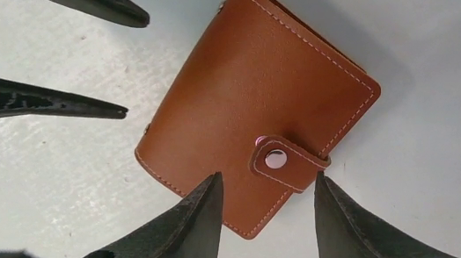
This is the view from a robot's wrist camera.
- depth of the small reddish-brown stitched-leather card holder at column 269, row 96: 16.5 cm.
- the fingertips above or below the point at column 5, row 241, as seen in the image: Above.
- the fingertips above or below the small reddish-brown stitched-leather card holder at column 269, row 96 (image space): Below.
